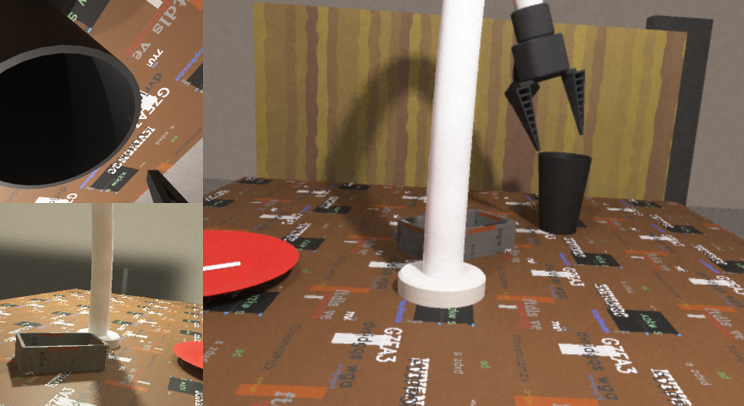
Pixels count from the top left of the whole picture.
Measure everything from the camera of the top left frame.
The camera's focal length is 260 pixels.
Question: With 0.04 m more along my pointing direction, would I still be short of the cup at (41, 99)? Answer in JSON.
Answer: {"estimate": true}

